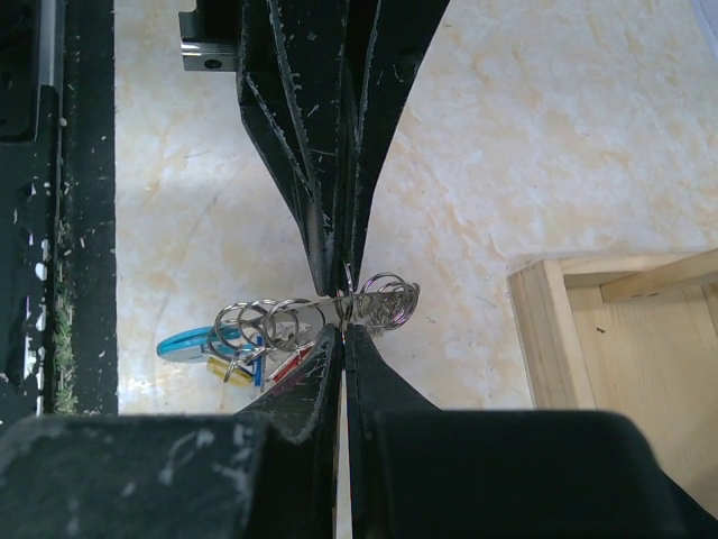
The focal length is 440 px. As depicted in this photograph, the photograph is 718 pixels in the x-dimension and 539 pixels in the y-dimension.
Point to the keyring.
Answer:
[381, 301]

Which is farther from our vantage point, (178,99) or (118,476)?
(178,99)

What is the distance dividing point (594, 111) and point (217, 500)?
1.826ft

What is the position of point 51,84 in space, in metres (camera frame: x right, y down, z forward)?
(-0.234, -0.143, 0.330)

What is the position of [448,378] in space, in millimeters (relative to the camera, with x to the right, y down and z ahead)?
(70, 83, 345)

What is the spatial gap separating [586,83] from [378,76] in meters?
0.473

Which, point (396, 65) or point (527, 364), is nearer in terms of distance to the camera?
point (396, 65)

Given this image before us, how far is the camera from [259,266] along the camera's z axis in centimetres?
33.2

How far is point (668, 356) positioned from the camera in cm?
40.2

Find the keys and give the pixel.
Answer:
[269,362]

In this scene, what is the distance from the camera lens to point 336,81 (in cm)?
11.6

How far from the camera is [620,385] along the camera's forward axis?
1.246 ft

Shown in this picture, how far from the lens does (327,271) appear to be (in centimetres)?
15.1

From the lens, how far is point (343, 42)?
0.109m

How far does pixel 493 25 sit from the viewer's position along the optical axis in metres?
0.475

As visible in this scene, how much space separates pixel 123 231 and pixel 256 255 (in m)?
0.095

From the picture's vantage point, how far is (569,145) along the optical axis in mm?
453

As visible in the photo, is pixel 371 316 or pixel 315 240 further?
pixel 371 316

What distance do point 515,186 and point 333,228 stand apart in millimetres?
326
